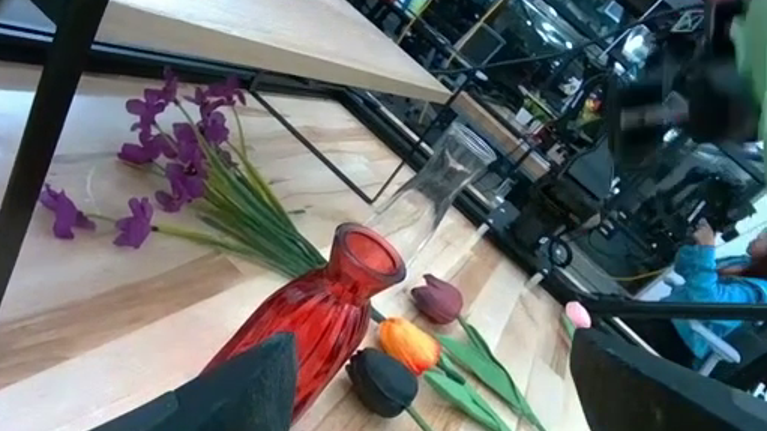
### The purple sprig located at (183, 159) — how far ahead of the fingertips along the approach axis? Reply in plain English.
Estimated 9.1in.

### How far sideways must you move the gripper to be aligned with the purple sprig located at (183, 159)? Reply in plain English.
That's 6.0in left.

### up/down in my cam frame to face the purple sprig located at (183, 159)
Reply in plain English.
Shift up.

